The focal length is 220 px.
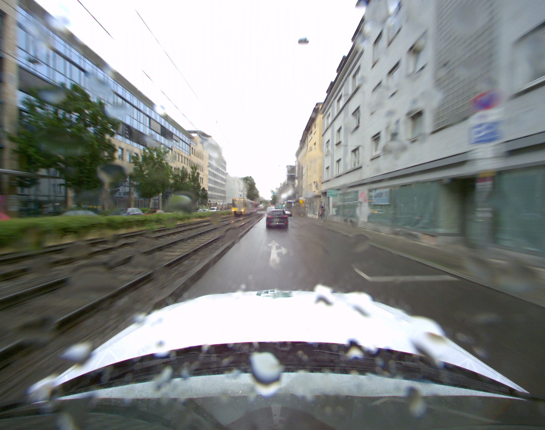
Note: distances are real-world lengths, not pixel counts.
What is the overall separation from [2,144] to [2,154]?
0.72 meters

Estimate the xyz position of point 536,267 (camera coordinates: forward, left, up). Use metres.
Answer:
(5.06, -5.95, -1.17)

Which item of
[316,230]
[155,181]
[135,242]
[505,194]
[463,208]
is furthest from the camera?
[155,181]

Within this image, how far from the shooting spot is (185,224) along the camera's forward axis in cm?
2018

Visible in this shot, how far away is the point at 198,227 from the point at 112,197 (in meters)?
18.5

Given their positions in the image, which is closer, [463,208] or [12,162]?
[463,208]

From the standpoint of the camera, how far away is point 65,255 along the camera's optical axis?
7.40 m

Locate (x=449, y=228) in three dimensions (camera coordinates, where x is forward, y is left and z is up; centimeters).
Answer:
(845, -673, -51)

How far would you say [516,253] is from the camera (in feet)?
18.5

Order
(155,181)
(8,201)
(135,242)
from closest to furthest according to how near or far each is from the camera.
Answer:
(135,242) < (8,201) < (155,181)

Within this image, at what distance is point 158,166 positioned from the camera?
98.3 ft

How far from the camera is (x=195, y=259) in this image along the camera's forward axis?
6736 mm

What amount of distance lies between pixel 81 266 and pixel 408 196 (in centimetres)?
1225

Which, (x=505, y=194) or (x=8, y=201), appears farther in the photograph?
(x=8, y=201)

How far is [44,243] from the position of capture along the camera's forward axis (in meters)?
8.26

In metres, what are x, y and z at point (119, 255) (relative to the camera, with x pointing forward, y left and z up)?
(7.24, 4.98, -1.31)

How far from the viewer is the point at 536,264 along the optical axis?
5233 millimetres

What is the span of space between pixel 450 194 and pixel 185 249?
10.6 m

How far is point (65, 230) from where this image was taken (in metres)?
9.25

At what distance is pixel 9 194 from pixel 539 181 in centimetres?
2879

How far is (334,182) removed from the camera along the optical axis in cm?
2236

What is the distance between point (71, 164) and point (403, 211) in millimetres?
26205

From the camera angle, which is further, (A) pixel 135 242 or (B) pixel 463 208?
(A) pixel 135 242
